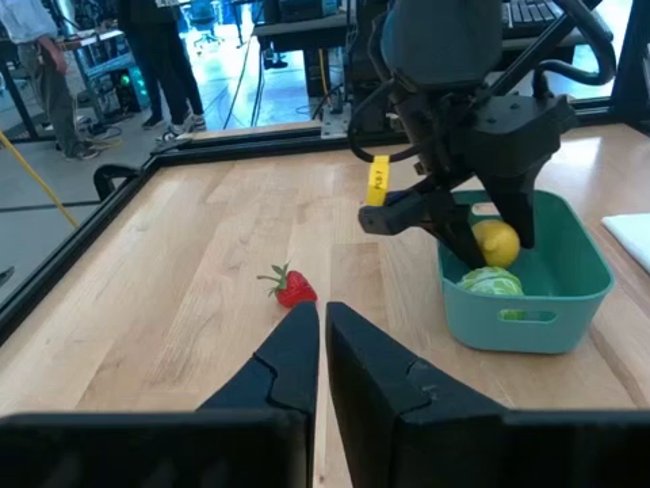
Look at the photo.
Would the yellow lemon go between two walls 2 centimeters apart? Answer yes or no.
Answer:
no
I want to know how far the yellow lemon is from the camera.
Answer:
35.1 centimeters
